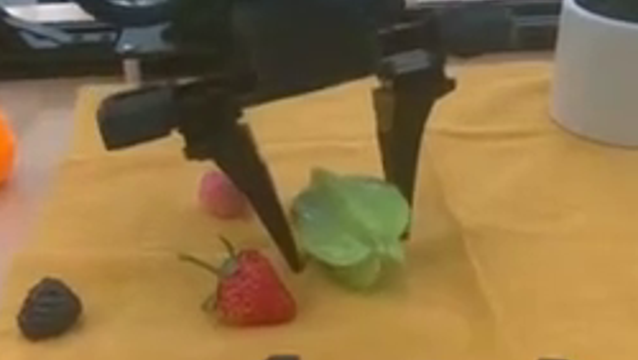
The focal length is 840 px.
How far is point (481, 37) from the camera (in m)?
0.360
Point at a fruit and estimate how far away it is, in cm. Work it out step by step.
Pixel: (251, 300)
Opposite edges: (205, 302), (275, 270)
Size in pixels = sqrt((275 - 205)^2 + (302 - 270)^2) = 77 px
Physical size ≈ 3.4 cm
Distance from the camera = focal length * physical size / size in pixels = 840 * 3.4 / 77 = 37.1 cm
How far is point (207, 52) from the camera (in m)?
0.336
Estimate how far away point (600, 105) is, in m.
0.490
